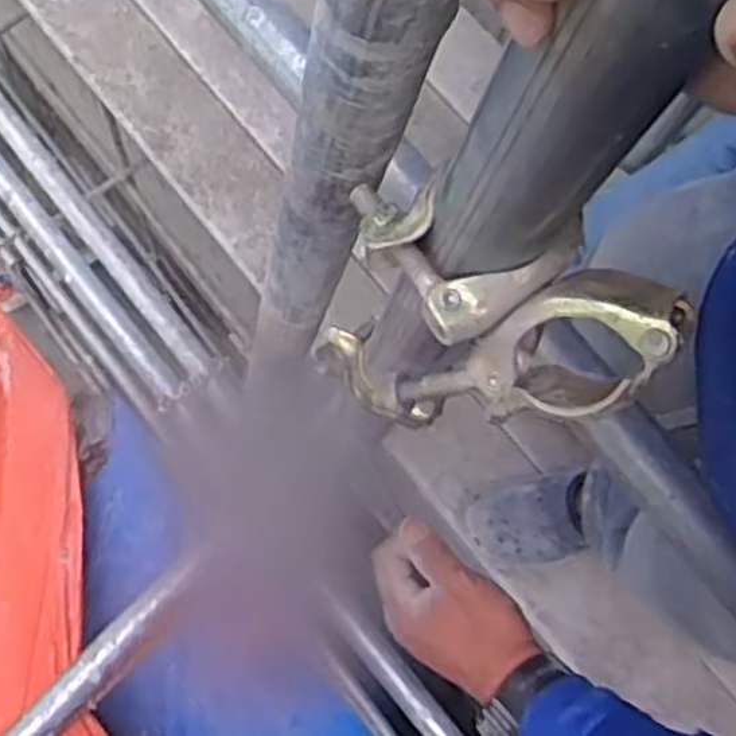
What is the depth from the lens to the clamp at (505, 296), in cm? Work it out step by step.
Edges: (365, 246), (693, 315)
Physical size across the view ≈ 13.7 cm
Size in pixels = sqrt((693 - 365)^2 + (315 - 246)^2) = 335 px
Focal length ≈ 940 px
Depth = focal length * physical size / size in pixels = 940 * 13.7 / 335 = 38.4 cm
